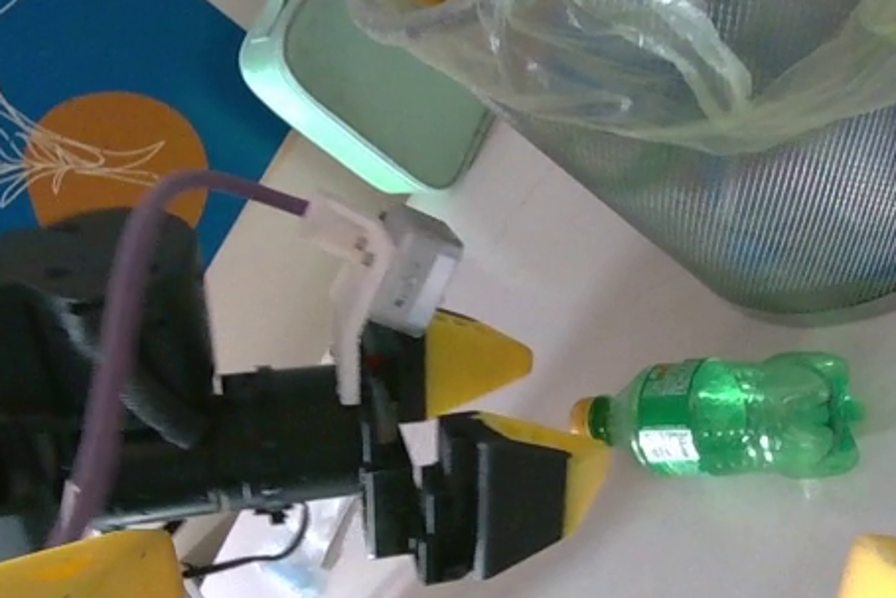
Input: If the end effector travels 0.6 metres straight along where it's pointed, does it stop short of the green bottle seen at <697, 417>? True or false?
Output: False.
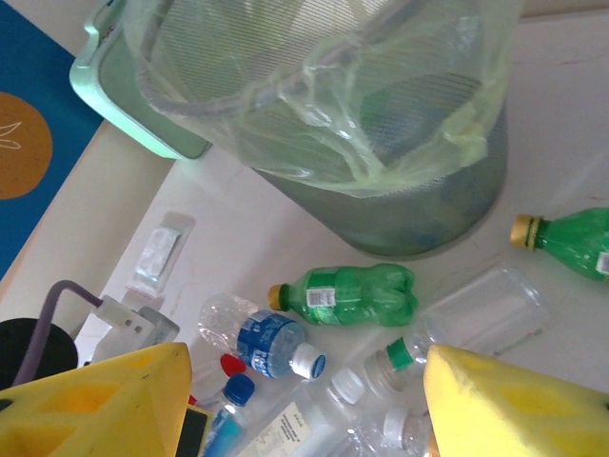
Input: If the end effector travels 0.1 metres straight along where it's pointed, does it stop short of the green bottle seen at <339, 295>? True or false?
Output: True.
